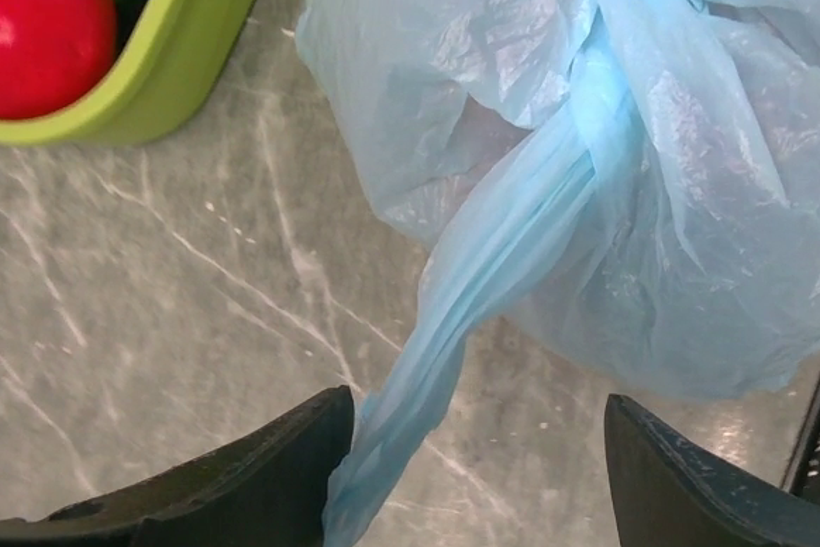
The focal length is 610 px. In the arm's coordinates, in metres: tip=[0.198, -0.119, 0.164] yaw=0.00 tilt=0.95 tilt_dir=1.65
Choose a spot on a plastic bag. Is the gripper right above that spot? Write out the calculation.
Plastic bag: at (668, 162)
Where the gripper would land: (525, 387)
Gap right in the picture ≈ 0.044 m
Gap up in the picture ≈ 0.057 m
Picture right, in the arm's axes = (cos(yaw), sin(yaw)) = (cos(0.00), sin(0.00)) = (1.000, 0.000)
Picture up, in the arm's axes = (-sin(yaw), cos(yaw)) = (0.000, 1.000)
Move = gap right × picture right + gap up × picture up = 0.044 × (1.000, 0.000) + 0.057 × (0.000, 1.000) = (0.044, 0.057) m
Target = tip + move = (0.198, -0.119) + (0.044, 0.057) = (0.242, -0.062) m
Distance to move = √(0.044² + 0.057²) = 0.072 m
Lined up (within 0.02 m)? 0.072 ≥ 0.02, so no
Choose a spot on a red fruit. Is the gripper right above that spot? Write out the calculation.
Red fruit: at (9, 50)
Where the gripper would land: (525, 387)
Gap right in the picture ≈ -0.192 m
Gap up in the picture ≈ 0.128 m
Picture right, in the arm's axes = (cos(yaw), sin(yaw)) = (cos(0.00), sin(0.00)) = (1.000, 0.000)
Picture up, in the arm's axes = (-sin(yaw), cos(yaw)) = (0.000, 1.000)
Move = gap right × picture right + gap up × picture up = -0.192 × (1.000, 0.000) + 0.128 × (0.000, 1.000) = (-0.192, 0.128) m
Target = tip + move = (0.198, -0.119) + (-0.192, 0.128) = (0.006, 0.009) m
Distance to move = √((-0.192)² + 0.128²) = 0.231 m
Lined up (within 0.02 m)? 0.231 ≥ 0.02, so no
